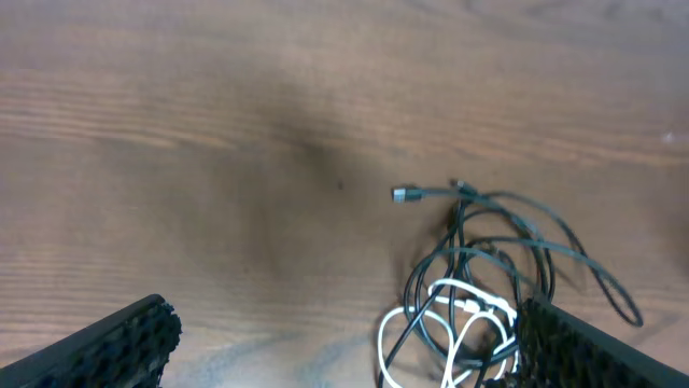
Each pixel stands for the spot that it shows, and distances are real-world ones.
line length the spot at pixel (x=444, y=306) to the spot at pixel (x=564, y=347): 27.8 centimeters
the spot at pixel (x=487, y=307) depth (from camera): 32.9 centimeters
deeper object, the spot at pixel (x=444, y=306) vs the spot at pixel (x=564, y=347): the spot at pixel (x=444, y=306)
distant one of the spot at pixel (x=321, y=368), the spot at pixel (x=421, y=126): the spot at pixel (x=421, y=126)
range to the spot at pixel (x=614, y=161): 43.6 centimeters
camera range to the spot at pixel (x=45, y=88): 35.0 centimeters
